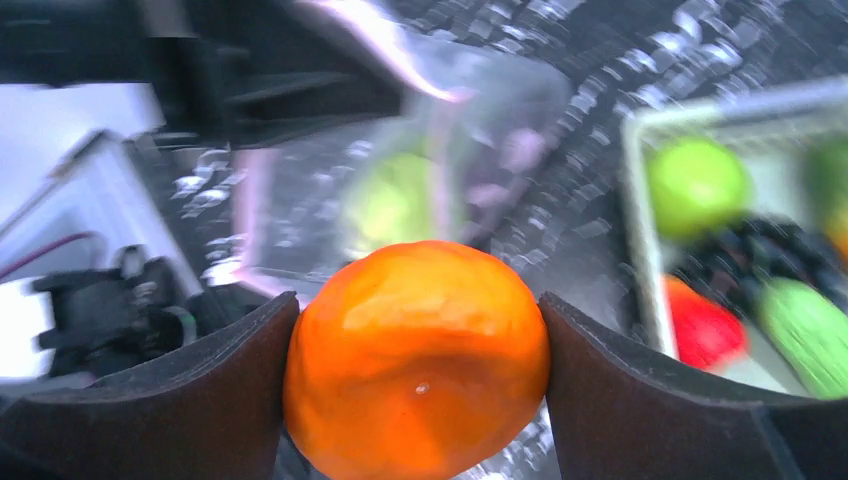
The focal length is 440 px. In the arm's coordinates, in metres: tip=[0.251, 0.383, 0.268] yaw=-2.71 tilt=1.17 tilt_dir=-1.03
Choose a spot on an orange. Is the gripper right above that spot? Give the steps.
Orange: at (419, 365)
Going straight down, the gripper lands at: (419, 299)
Error right in the picture: about 0.011 m
Error up in the picture: about -0.022 m
Picture right, in the arm's axes = (cos(yaw), sin(yaw)) = (cos(-2.71), sin(-2.71)) = (-0.908, -0.418)
Picture up, in the arm's axes = (-sin(yaw), cos(yaw)) = (0.418, -0.908)
Move = error right * picture right + error up * picture up = 0.011 * (-0.908, -0.418) + (-0.022) * (0.418, -0.908) = (-0.019, 0.015) m
New position = tip + move = (0.251, 0.383) + (-0.019, 0.015) = (0.232, 0.398) m
Distance to move = sqrt((-0.019)^2 + 0.015^2) = 0.024 m
Lined up (within 0.02 m)? 0.024 >= 0.02, so no
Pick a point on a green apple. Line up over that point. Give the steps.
Green apple: at (699, 177)
Going straight down, the gripper lands at: (419, 299)
Error right in the picture: about 0.165 m
Error up in the picture: about 0.107 m
Picture right, in the arm's axes = (cos(yaw), sin(yaw)) = (cos(-2.71), sin(-2.71)) = (-0.908, -0.418)
Picture up, in the arm's axes = (-sin(yaw), cos(yaw)) = (0.418, -0.908)
Move = error right * picture right + error up * picture up = 0.165 * (-0.908, -0.418) + 0.107 * (0.418, -0.908) = (-0.105, -0.166) m
New position = tip + move = (0.251, 0.383) + (-0.105, -0.166) = (0.146, 0.217) m
Distance to move = sqrt((-0.105)^2 + (-0.166)^2) = 0.196 m
Already lined up (within 0.02 m)? 0.196 >= 0.02, so no
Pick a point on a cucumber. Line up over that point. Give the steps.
Cucumber: at (802, 320)
Going straight down, the gripper lands at: (419, 299)
Error right in the picture: about 0.210 m
Error up in the picture: about 0.004 m
Picture right, in the arm's axes = (cos(yaw), sin(yaw)) = (cos(-2.71), sin(-2.71)) = (-0.908, -0.418)
Picture up, in the arm's axes = (-sin(yaw), cos(yaw)) = (0.418, -0.908)
Move = error right * picture right + error up * picture up = 0.210 * (-0.908, -0.418) + 0.004 * (0.418, -0.908) = (-0.189, -0.091) m
New position = tip + move = (0.251, 0.383) + (-0.189, -0.091) = (0.062, 0.292) m
Distance to move = sqrt((-0.189)^2 + (-0.091)^2) = 0.210 m
Already lined up (within 0.02 m)? 0.210 >= 0.02, so no
